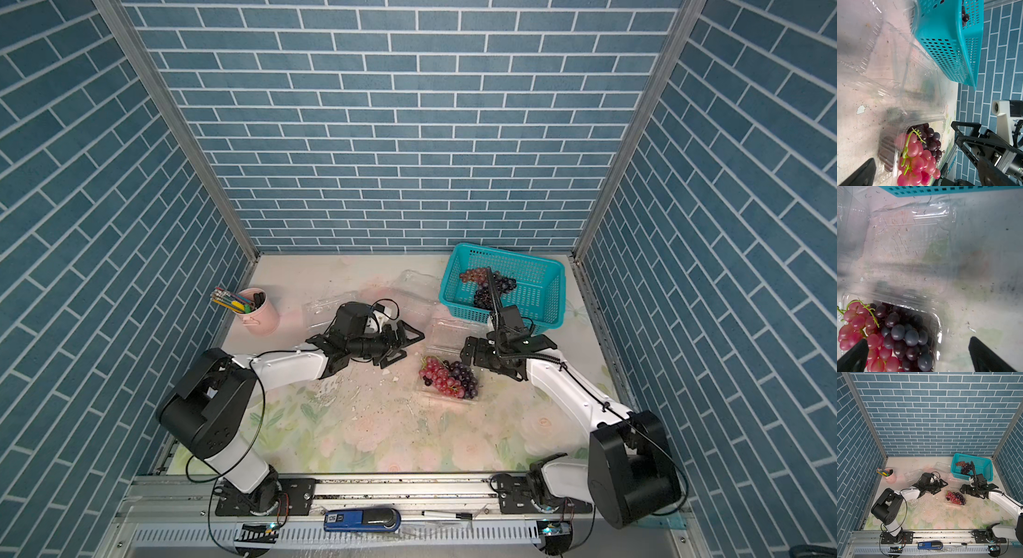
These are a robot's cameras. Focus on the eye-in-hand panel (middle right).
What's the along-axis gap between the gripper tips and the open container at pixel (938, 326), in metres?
That'd be 0.064 metres.

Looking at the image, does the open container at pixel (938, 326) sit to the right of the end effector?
Yes.

